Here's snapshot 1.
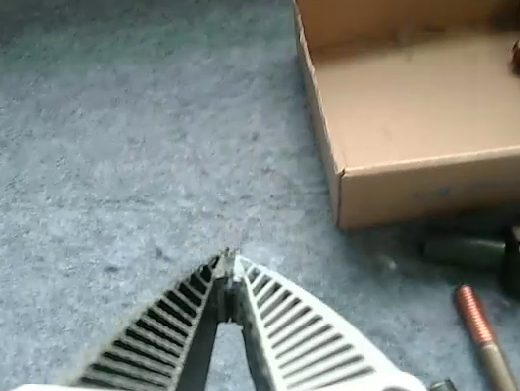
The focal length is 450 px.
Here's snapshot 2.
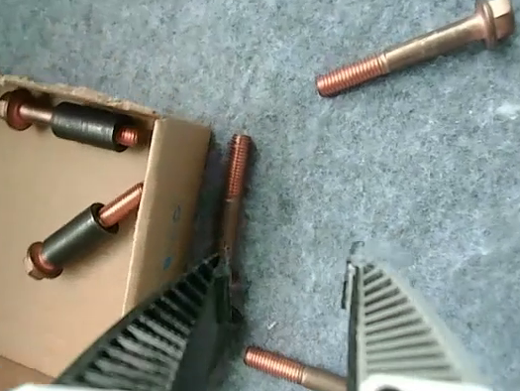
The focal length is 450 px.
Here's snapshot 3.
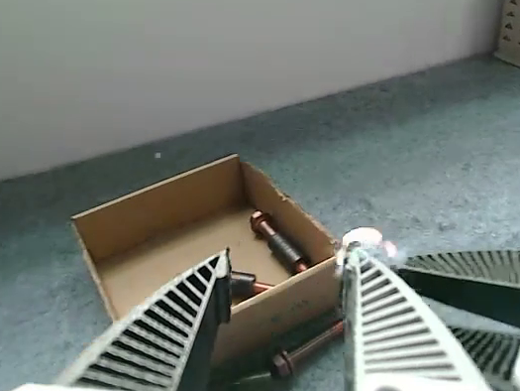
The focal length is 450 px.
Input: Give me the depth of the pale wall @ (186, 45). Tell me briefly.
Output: Close to 47.1 centimetres.
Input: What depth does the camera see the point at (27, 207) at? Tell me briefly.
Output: Looks like 44.4 centimetres.
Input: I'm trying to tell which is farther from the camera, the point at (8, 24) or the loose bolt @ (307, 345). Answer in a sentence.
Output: That's the point at (8, 24).
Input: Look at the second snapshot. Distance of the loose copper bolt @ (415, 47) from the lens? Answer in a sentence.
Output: It's roughly 17.3 centimetres from the lens.
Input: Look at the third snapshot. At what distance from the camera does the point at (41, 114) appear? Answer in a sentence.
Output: It's 45.8 centimetres away.
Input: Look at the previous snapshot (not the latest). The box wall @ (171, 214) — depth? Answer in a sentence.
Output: The camera is 18.4 centimetres from the box wall @ (171, 214).
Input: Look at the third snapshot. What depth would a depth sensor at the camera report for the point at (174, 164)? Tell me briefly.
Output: Close to 48.1 centimetres.
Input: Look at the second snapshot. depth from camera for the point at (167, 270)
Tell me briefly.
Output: Maybe 19.3 centimetres.
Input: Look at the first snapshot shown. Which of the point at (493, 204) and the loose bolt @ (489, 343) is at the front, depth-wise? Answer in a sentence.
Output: The loose bolt @ (489, 343) is closer to the camera.
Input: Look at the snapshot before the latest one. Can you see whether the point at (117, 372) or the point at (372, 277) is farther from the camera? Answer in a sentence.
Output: It's the point at (372, 277).
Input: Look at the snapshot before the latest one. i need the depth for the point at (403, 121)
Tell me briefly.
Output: Somewhere near 18.5 centimetres.
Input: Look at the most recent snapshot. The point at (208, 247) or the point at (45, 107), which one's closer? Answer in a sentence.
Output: It looks like the point at (208, 247) is nearer.
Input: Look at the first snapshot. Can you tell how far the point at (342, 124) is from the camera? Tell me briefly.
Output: Close to 27.2 centimetres.
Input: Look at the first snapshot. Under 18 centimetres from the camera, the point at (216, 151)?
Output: no
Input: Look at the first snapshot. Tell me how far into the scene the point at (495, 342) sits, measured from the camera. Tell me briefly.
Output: Roughly 18.9 centimetres from the viewpoint.
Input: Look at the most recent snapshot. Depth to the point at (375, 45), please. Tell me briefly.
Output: Approximately 55.9 centimetres.
